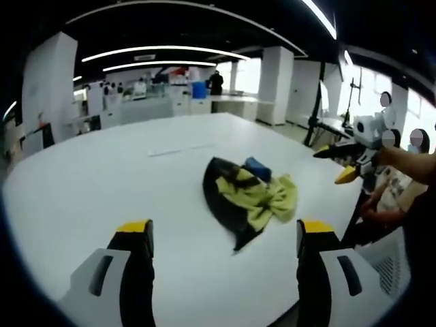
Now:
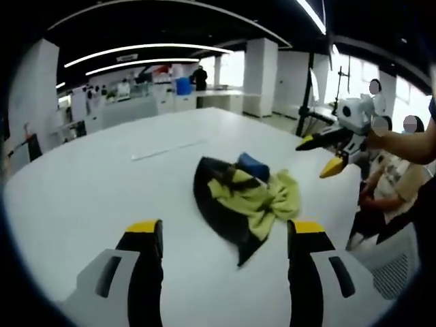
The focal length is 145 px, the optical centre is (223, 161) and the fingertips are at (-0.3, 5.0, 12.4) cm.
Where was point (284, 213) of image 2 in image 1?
[280, 211]
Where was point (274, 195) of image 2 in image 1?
[272, 194]
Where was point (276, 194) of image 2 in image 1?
[275, 194]
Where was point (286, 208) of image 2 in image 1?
[283, 207]
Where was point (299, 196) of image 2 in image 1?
[296, 198]
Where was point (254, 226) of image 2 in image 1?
[252, 218]
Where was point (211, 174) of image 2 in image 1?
[219, 172]
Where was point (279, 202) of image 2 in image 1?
[277, 201]
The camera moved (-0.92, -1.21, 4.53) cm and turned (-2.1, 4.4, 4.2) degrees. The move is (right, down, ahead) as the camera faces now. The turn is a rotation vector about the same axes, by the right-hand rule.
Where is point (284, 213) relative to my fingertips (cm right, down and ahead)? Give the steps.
Same point in image 1: (280, 211)
Lens distortion: significant, but it mostly cancels in the depth
With the camera's turn undone = (280, 211) rotated by (2.1, -4.4, -4.2) degrees = (270, 200)
Disparity in x = 270 - 284 = -14 px
Pixels from centre = 270 - 223 = 47 px
Depth = (focal length × move right - pixels from centre × move ahead) / disparity = (145 × (-0.92) - 47 × 4.53) / (-14) = (-133.4 - 212.91) / (-14) = -346.31 / (-14) = 24.7 cm
Right of the camera ≈ 11.6 cm
Down from the camera ≈ 10.1 cm
From the fingertips = (right, down, depth) - fingertips = (11.6, 10.1, 24.7) - (-0.3, 5.0, 12.4) = (11.9, 5.1, 12.3) cm
Between the fingers? no
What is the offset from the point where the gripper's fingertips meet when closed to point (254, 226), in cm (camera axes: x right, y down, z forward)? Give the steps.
Same point in image 1: (252, 218)
Lens distortion: small
With the camera's turn undone = (252, 218) rotated by (2.1, -4.4, -4.2) degrees = (244, 209)
Disparity in y = 209 - 226 = -17 px
Pixels from centre = 209 - 161 = 48 px
Depth = (focal length × move down - pixels from centre × move ahead) / disparity = (145 × (-1.21) - 48 × 4.53) / (-17) = (-175.45 - 217.44) / (-17) = -392.89 / (-17) = 23.1 cm
Right of the camera ≈ 5.4 cm
Down from the camera ≈ 11.5 cm
From the fingertips = (right, down, depth) - fingertips = (5.4, 11.5, 23.1) - (-0.3, 5.0, 12.4) = (5.7, 6.5, 10.7) cm
Between the fingers? no
